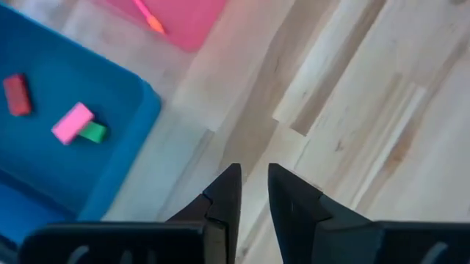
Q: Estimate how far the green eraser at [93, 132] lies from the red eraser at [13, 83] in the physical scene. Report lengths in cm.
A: roughly 11.1 centimetres
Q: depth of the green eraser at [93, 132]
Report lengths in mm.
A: roughly 267 millimetres
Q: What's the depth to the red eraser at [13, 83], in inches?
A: roughly 10.7 inches
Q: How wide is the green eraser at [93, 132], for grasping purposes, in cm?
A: roughly 2.3 centimetres
